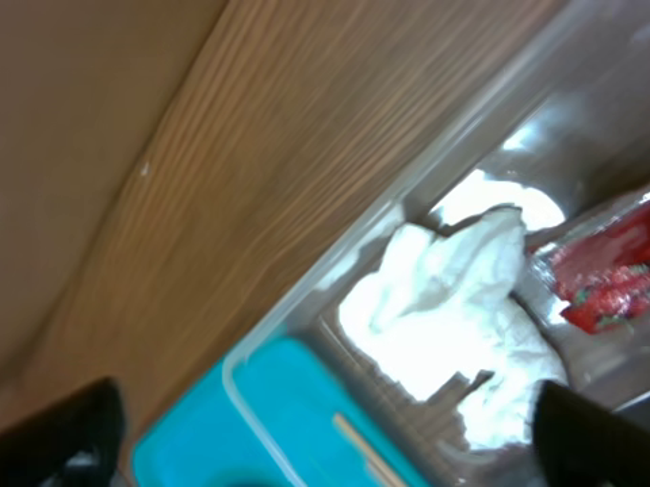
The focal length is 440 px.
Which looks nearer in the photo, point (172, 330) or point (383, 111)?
point (383, 111)

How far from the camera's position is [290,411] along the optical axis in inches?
14.28

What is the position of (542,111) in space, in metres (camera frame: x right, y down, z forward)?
(0.118, -0.072, 0.236)

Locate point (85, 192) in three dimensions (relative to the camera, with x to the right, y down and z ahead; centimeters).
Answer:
(-20.2, -4.3, 36.9)

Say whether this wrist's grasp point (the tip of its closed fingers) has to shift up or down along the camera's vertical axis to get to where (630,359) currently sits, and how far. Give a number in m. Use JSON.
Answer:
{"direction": "down", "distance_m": 0.030}

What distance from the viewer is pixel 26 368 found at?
0.554 metres

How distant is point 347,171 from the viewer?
29.7cm

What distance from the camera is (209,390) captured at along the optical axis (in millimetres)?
397

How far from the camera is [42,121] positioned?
276 mm

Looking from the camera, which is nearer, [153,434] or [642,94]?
[642,94]

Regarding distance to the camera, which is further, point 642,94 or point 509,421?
point 509,421

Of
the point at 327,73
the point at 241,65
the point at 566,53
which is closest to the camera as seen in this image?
the point at 566,53

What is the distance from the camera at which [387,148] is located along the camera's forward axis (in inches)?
11.04

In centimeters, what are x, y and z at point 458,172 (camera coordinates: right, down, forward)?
(8.0, -4.3, 26.4)

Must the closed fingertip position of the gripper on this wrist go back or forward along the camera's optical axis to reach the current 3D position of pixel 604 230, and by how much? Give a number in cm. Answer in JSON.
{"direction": "forward", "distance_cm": 11.9}

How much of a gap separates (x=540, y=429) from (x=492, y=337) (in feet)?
0.568

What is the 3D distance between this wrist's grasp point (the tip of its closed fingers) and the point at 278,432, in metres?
0.309

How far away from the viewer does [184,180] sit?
1.198 ft

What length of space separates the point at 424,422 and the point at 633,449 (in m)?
0.264

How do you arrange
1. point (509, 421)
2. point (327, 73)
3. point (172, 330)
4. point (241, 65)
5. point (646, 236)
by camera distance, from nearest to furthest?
point (646, 236)
point (509, 421)
point (327, 73)
point (241, 65)
point (172, 330)

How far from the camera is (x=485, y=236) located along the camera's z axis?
24.2 cm

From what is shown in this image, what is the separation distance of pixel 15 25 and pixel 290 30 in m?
0.155

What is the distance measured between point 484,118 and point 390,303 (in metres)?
0.122

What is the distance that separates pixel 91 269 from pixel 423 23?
0.388 metres

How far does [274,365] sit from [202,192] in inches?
6.04

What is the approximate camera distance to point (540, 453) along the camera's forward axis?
0.091 m

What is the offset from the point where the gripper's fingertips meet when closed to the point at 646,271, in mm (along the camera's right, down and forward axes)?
(153, -21, 111)
